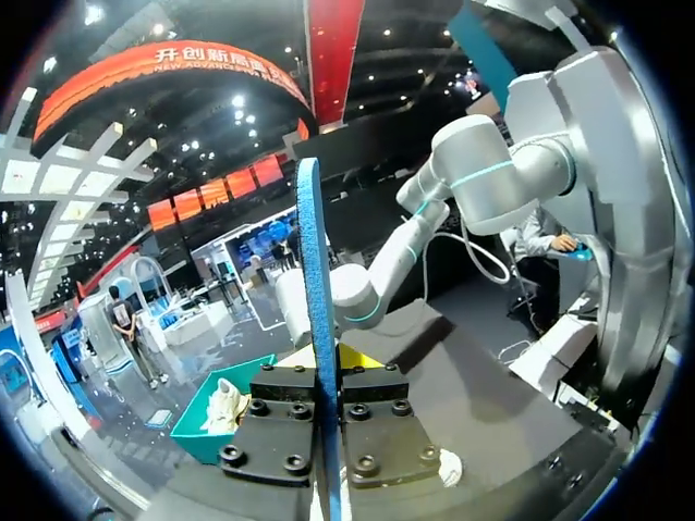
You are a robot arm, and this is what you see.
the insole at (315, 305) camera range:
0.09 m
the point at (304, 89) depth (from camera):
4.33 m
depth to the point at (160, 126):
3.25 m
